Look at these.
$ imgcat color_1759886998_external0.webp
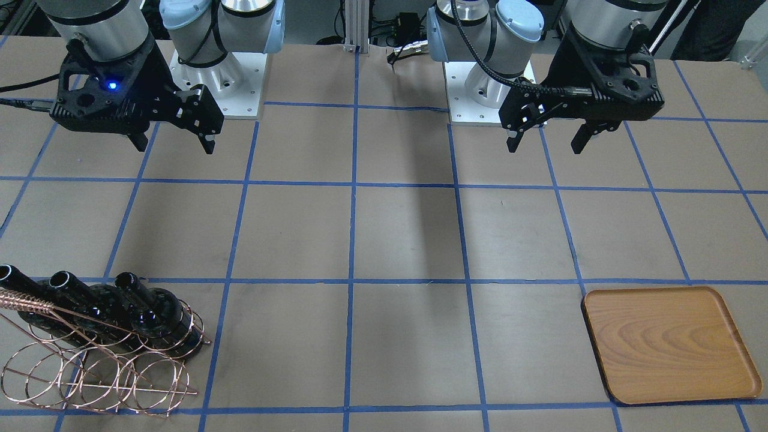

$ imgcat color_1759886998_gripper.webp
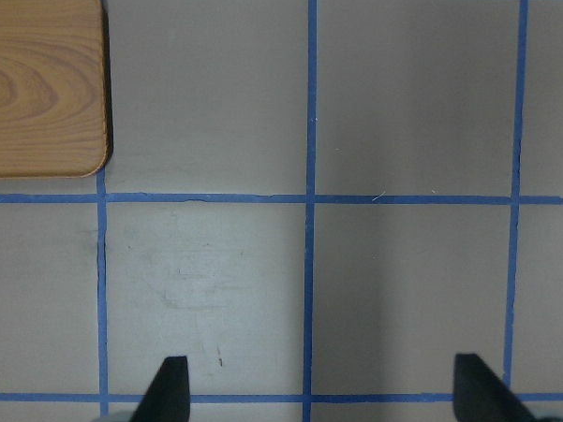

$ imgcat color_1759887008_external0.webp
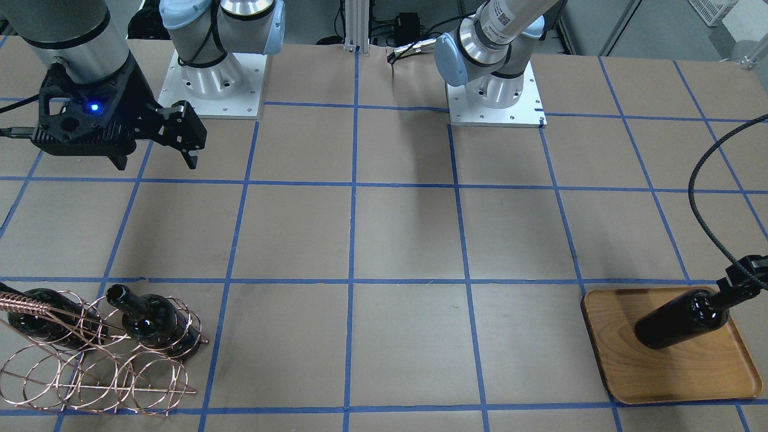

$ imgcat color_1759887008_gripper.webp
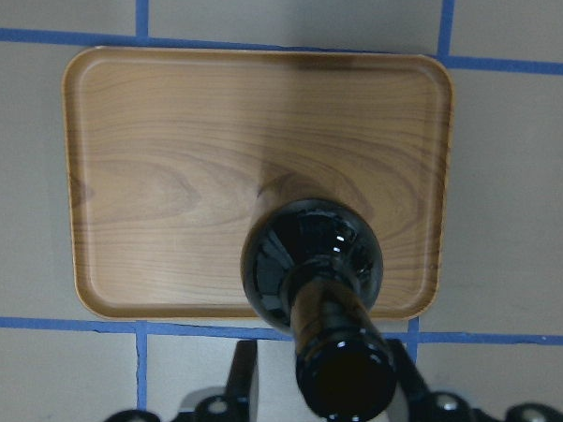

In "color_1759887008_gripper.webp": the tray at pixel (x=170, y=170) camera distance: 14.1 in
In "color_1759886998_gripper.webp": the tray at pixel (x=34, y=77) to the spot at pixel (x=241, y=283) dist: 13.1 in
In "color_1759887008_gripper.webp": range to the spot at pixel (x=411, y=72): 13.7 in
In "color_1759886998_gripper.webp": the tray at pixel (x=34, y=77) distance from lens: 19.3 in
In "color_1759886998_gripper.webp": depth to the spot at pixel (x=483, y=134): 19.8 in
